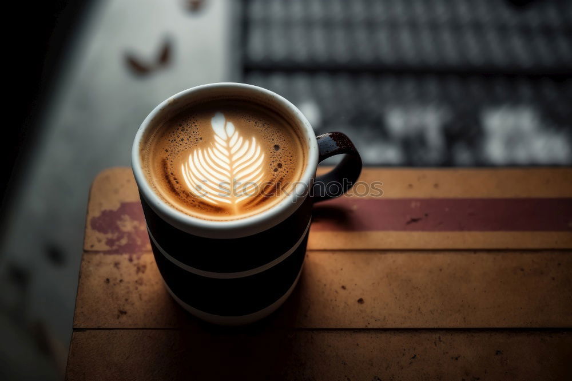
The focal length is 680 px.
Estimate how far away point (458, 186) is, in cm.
41.6
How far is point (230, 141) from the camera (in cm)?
34.3
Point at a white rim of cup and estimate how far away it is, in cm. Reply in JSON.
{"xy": [241, 223], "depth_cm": 28.8}
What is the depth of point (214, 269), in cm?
30.4
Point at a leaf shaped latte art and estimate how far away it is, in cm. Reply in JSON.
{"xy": [225, 167], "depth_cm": 33.2}
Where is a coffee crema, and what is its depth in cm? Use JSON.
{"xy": [223, 159], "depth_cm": 33.4}
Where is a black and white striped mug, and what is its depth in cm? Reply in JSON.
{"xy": [248, 242], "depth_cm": 29.5}
